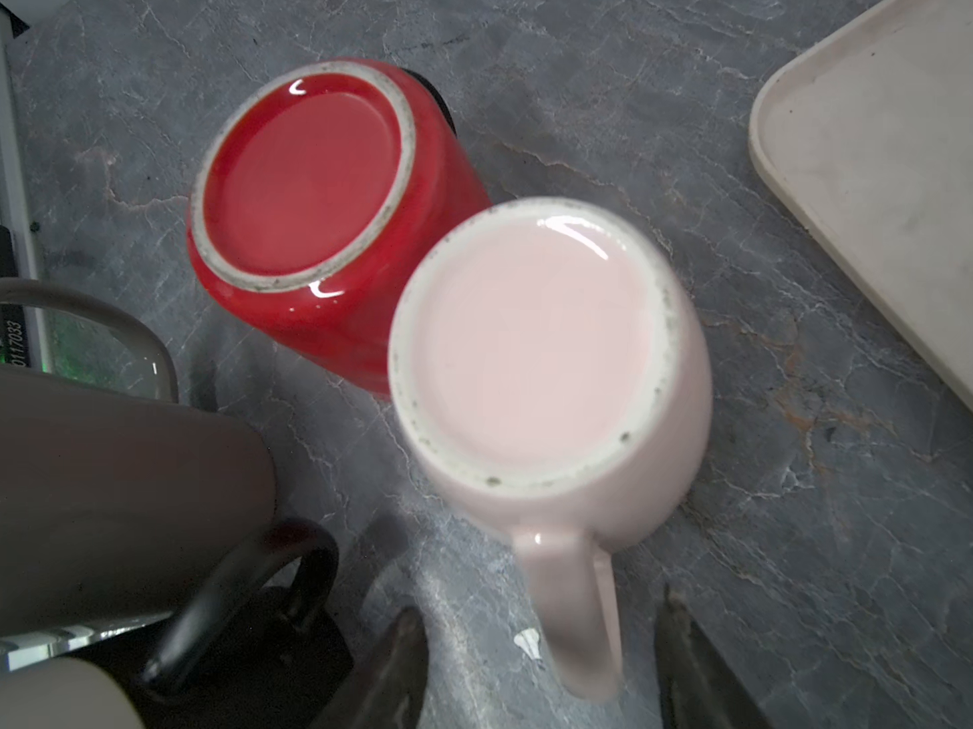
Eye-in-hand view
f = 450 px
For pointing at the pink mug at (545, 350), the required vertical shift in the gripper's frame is up.
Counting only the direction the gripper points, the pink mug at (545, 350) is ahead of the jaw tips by 1.4 centimeters.
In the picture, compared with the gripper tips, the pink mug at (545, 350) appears higher.
